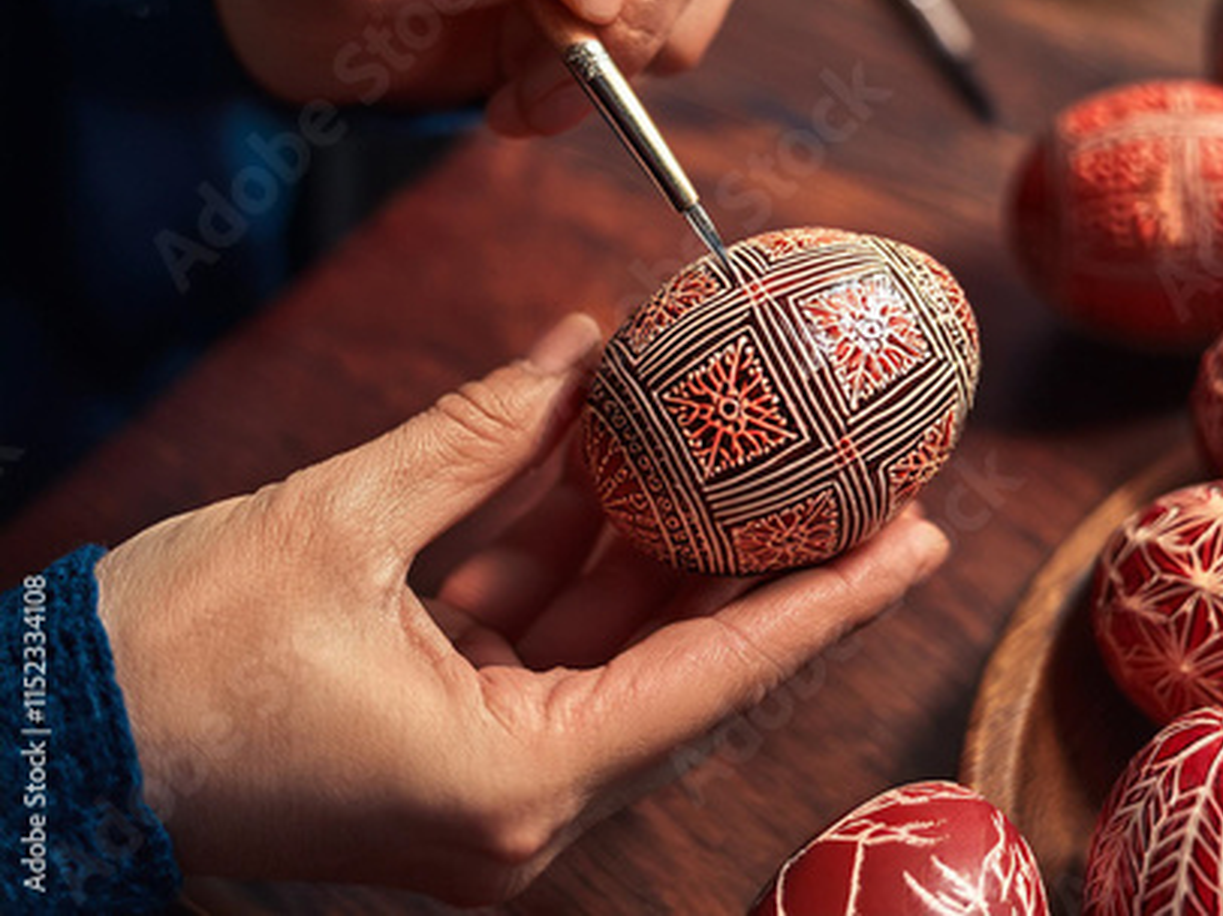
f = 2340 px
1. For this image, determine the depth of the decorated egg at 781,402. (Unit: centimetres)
32.5 cm.
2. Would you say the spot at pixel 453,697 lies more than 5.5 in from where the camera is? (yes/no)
Yes.
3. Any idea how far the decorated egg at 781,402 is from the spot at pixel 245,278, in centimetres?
16.0 cm.
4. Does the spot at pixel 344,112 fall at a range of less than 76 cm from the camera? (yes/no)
Yes.
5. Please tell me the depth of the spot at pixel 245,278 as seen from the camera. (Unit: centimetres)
44.8 cm.
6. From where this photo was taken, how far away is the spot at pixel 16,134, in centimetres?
42.5 cm.
